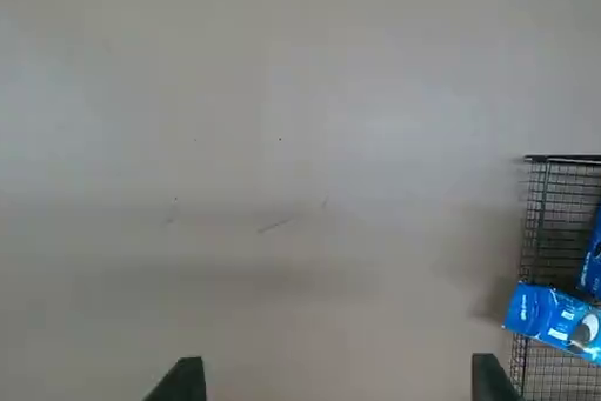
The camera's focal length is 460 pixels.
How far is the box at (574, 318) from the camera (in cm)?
52.3
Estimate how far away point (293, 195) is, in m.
0.592
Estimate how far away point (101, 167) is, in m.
0.575
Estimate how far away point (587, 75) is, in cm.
60.2
